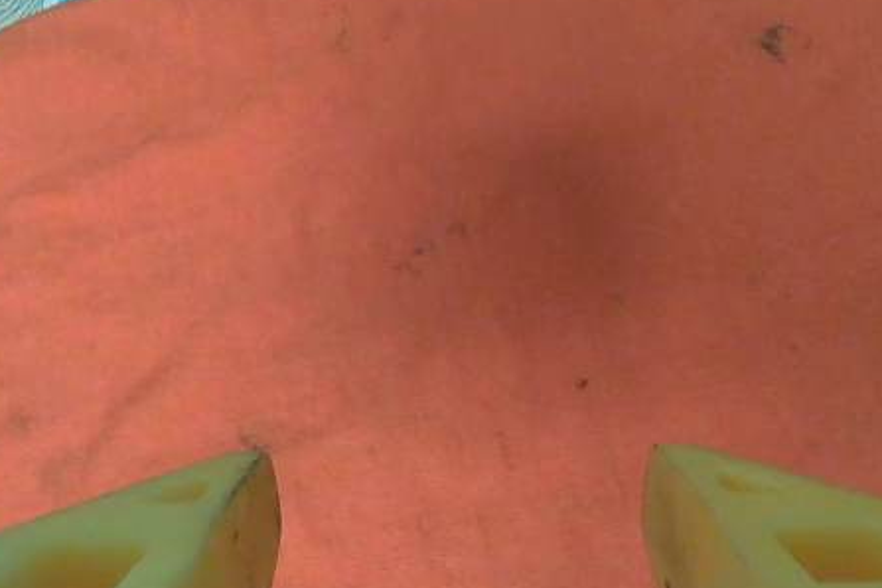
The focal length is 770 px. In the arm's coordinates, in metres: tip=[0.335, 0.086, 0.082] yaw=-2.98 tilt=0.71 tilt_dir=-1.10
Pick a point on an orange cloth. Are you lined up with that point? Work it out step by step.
Orange cloth: at (632, 123)
Going straight down, the gripper lands at: (543, 440)
Gap right in the picture ≈ 0.022 m
Gap up in the picture ≈ 0.064 m
Picture right, in the arm's axes = (cos(yaw), sin(yaw)) = (cos(-2.98), sin(-2.98)) = (-0.987, -0.161)
Picture up, in the arm's axes = (-sin(yaw), cos(yaw)) = (0.161, -0.987)
Move = gap right · picture right + gap up · picture up = 0.022 · (-0.987, -0.161) + 0.064 · (0.161, -0.987) = (-0.011, -0.067) m
Goal = tip + move = (0.335, 0.086) + (-0.011, -0.067) = (0.324, 0.019) m
Length of the move = √((-0.011)² + (-0.067)²) = 0.068 m
Lined up (within 0.02 m)? 0.068 ≥ 0.02, so no
